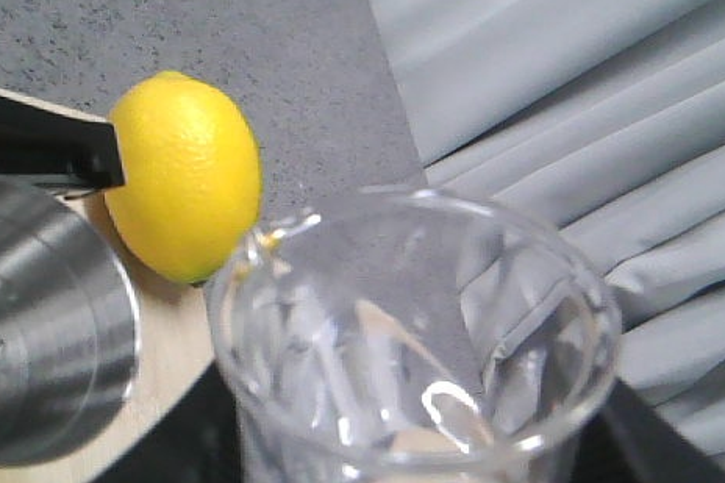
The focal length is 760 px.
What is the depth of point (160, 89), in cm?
31.1
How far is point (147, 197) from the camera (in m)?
0.295
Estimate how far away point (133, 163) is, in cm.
29.7
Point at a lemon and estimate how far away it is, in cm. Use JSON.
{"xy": [182, 210], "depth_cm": 29.6}
